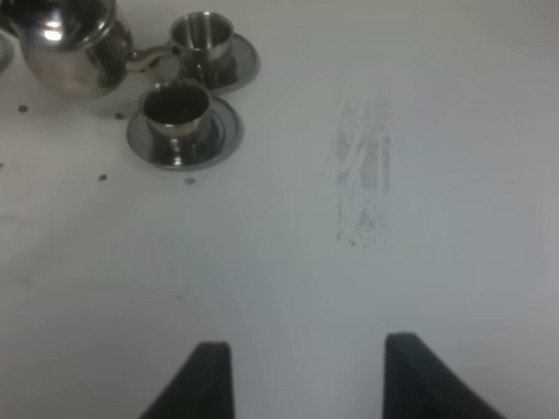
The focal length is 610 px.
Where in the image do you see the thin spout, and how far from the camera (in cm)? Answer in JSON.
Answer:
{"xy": [146, 61], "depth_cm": 55.9}

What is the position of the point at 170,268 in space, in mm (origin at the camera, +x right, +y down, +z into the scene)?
(-79, 43, 440)

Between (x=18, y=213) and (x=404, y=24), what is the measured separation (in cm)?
41.5

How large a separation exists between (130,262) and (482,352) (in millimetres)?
251

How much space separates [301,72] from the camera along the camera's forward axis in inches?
23.00

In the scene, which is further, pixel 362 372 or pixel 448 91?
pixel 448 91

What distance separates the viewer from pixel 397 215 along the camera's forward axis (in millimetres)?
471

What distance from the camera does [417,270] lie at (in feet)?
1.437

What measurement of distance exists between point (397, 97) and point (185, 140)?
0.663ft

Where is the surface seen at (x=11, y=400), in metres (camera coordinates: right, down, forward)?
(-0.165, 0.118, 0.379)

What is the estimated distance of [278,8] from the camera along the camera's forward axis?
2.144 feet

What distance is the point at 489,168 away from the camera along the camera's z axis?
1.650 feet

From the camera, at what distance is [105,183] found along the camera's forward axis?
494 mm

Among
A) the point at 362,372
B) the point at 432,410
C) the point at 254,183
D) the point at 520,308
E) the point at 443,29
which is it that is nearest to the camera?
the point at 432,410

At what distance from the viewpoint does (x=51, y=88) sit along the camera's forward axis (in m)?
0.480

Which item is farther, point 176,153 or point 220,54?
point 220,54

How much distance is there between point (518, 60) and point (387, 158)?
192 millimetres

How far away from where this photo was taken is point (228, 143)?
1.698 ft
